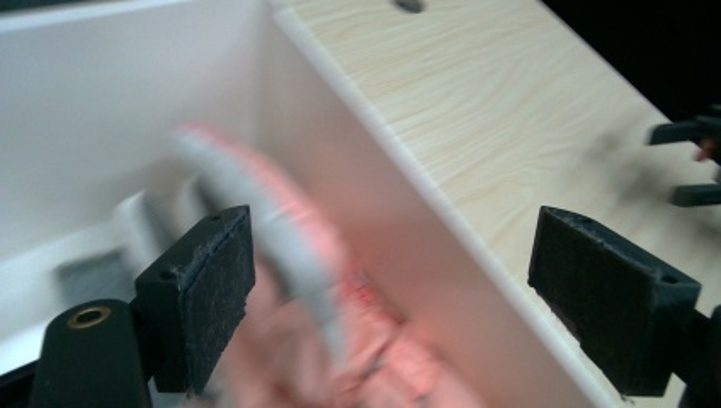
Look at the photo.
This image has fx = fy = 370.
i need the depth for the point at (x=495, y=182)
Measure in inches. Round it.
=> 15 in
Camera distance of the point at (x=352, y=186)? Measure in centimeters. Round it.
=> 22 cm
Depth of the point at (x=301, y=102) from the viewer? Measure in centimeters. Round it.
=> 21 cm
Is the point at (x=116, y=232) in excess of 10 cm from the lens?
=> yes
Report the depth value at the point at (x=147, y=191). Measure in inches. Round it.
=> 10 in
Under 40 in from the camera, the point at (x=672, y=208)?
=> yes
